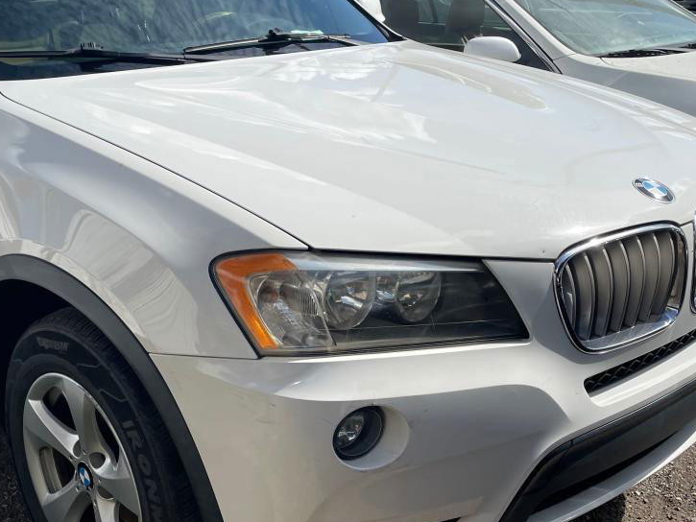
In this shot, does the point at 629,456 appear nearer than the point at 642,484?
Yes

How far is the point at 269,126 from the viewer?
244cm

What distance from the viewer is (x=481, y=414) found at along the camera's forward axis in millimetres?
1961

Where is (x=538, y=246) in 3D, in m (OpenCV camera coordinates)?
(0.38, -0.03, 2.09)

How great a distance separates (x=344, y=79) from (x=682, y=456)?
1.69m

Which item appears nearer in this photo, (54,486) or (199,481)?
(199,481)

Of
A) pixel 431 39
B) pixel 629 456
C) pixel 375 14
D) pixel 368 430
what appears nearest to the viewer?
pixel 368 430

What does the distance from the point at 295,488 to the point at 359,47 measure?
1959 mm

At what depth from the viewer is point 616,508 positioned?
313 centimetres

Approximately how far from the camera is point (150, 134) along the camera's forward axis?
90.8 inches

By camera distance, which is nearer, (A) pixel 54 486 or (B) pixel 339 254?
(B) pixel 339 254

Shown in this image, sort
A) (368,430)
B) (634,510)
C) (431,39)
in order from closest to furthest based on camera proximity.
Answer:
(368,430) < (634,510) < (431,39)

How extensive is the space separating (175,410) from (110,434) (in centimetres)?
36

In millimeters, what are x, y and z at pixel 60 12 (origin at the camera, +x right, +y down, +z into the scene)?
(-845, -732, 2927)

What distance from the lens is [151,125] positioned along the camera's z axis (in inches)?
93.6

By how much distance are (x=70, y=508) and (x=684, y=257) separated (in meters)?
1.58

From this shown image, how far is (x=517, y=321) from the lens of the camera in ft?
6.78

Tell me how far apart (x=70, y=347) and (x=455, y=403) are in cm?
88

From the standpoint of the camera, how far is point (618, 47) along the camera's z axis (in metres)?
5.21

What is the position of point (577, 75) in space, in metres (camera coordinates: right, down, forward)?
(1.09, -0.89, 4.97)

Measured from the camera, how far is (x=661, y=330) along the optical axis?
2.35 m

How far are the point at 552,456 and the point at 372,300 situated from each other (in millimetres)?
486

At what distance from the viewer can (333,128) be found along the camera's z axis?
247 centimetres
